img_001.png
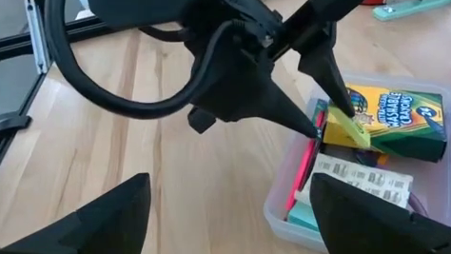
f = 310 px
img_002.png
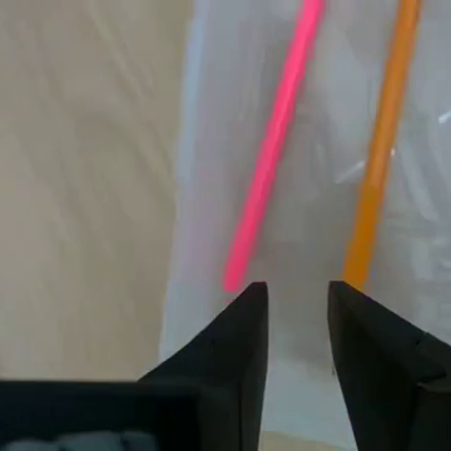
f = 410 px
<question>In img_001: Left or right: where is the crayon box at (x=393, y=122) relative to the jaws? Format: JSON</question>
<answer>{"result": "right"}</answer>
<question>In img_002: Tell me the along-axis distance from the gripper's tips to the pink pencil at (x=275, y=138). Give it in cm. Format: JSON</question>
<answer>{"result_cm": 5.9}</answer>
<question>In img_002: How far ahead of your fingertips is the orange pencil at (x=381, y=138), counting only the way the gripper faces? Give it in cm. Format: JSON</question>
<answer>{"result_cm": 5.5}</answer>
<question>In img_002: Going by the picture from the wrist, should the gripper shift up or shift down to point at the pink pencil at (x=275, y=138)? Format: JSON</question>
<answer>{"result": "up"}</answer>
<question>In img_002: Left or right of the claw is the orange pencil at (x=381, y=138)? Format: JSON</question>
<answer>{"result": "right"}</answer>
